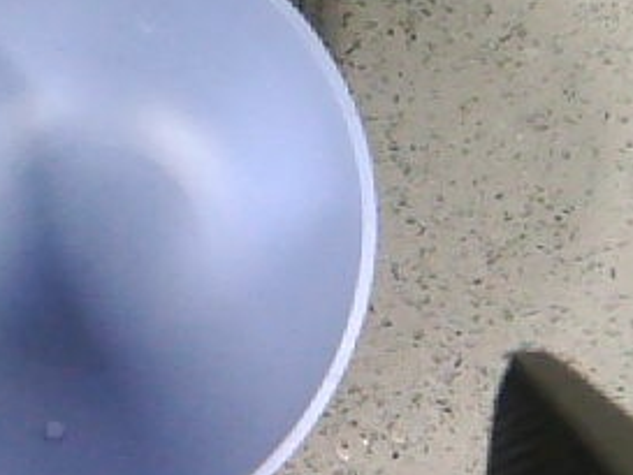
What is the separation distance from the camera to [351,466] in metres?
0.312

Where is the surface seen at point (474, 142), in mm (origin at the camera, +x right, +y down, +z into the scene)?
(45, -27, 326)

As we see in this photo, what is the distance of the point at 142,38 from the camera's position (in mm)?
281

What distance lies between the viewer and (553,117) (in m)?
0.327

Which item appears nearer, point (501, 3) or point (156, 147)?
point (156, 147)

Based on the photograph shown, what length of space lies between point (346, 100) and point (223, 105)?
0.161 feet

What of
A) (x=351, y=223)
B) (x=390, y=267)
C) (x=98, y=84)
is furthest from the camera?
(x=390, y=267)

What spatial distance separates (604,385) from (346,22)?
123mm

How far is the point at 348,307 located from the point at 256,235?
0.059 m

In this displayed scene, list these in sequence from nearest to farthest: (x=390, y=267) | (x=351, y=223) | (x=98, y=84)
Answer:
(x=351, y=223), (x=98, y=84), (x=390, y=267)

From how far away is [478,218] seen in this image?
322 millimetres

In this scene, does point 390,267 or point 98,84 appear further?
point 390,267

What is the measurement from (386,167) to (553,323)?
0.061 metres

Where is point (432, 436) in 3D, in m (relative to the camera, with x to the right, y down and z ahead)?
(0.030, 0.053, 0.313)

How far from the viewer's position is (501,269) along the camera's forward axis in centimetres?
32.0

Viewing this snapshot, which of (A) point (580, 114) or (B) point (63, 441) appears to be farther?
(A) point (580, 114)

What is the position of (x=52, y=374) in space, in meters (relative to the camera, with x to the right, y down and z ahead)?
(-0.072, 0.037, 0.308)

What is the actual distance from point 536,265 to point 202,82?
4.18 inches

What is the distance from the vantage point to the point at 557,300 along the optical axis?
319 mm

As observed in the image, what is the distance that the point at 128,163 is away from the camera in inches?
12.29

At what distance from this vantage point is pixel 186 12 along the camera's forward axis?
269 mm

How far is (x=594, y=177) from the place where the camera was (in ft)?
1.064

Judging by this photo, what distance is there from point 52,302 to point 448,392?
0.110 meters
